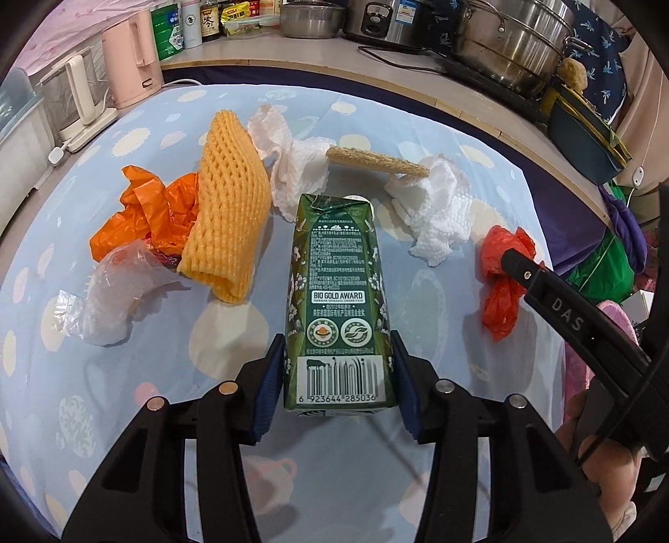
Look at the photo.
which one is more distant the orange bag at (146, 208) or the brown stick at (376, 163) the brown stick
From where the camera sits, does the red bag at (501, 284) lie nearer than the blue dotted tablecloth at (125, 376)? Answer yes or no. no
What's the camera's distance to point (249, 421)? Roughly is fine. 6 centimetres
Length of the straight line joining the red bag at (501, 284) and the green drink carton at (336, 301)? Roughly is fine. 14 centimetres
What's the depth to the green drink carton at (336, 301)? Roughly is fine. 11 centimetres
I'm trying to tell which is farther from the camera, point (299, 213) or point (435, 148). point (435, 148)
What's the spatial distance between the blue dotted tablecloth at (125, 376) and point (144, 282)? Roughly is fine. 7 centimetres
